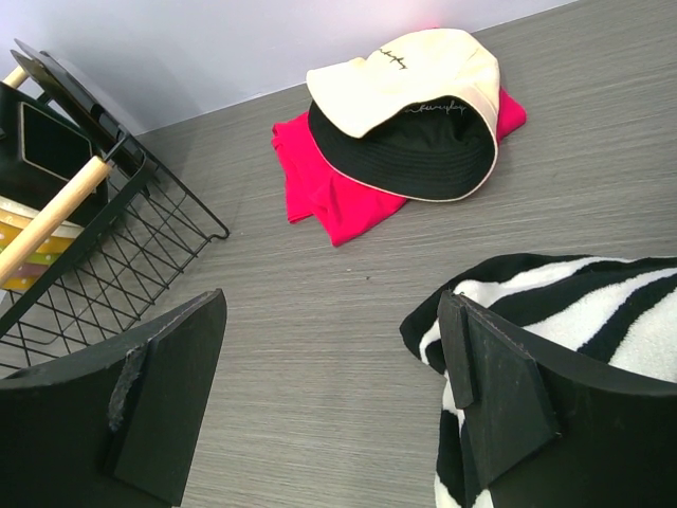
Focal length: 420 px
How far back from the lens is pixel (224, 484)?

Close to 389mm.

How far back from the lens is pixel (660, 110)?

Close to 376mm.

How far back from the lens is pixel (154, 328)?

Close to 105mm.

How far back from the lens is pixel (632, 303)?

Close to 209mm.

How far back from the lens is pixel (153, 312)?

Close to 541mm.

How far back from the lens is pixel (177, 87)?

Close to 682mm.

